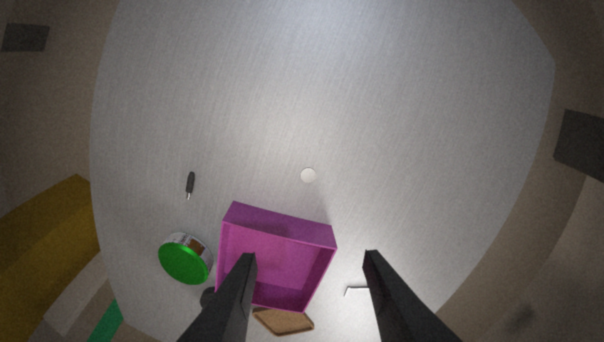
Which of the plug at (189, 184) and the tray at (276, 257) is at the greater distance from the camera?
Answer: the tray
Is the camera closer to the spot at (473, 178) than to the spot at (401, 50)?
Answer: no
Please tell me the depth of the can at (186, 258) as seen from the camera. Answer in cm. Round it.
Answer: 26 centimeters
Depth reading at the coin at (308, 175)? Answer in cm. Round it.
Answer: 26 centimeters
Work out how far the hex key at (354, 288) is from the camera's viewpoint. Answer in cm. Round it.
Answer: 32 centimeters
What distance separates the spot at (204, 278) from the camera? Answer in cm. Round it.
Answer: 27 centimeters
